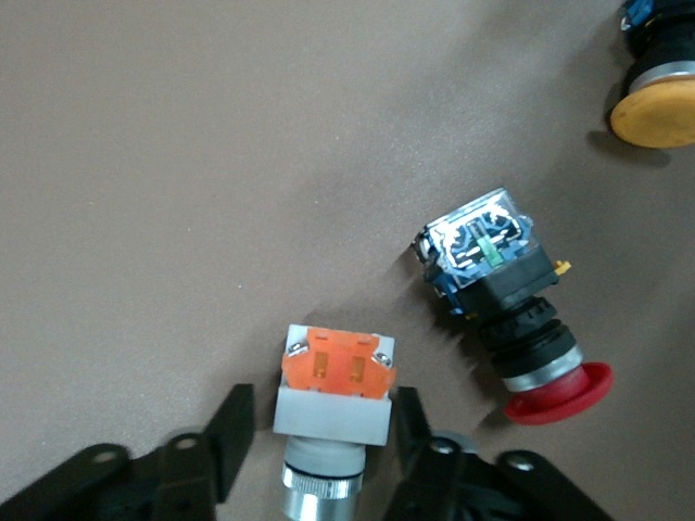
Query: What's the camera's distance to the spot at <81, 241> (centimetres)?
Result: 16.3
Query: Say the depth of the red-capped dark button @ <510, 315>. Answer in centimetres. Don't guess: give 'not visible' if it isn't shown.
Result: 14.3
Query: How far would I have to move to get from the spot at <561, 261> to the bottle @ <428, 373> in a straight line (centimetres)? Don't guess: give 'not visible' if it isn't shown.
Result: not visible
